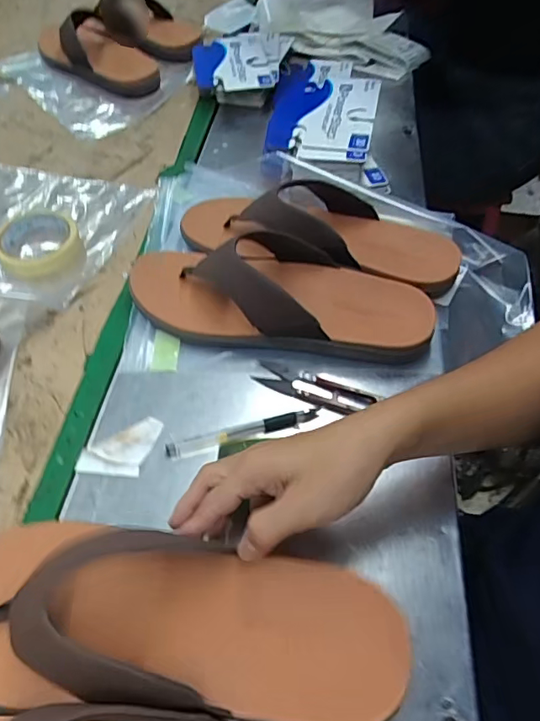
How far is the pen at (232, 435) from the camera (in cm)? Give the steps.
Opposite edges: (165, 453), (317, 412)
Actual span parallel to the image plane ≈ 13.2 cm
Span in the image = √((317 - 165)² + (453 - 412)²) = 157 px
Focal length ≈ 510 px
Distance from the camera = focal length × actual span / span in the image = 510 × 13.2 / 157 = 42.9 cm
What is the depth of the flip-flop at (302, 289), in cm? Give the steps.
Opposite edges: (129, 279), (436, 311)
Actual span parallel to the image plane ≈ 29.4 cm
Span in the image = √((436 - 129)² + (311 - 279)²) = 309 px
Distance from the camera = focal length × actual span / span in the image = 510 × 29.4 / 309 = 48.5 cm
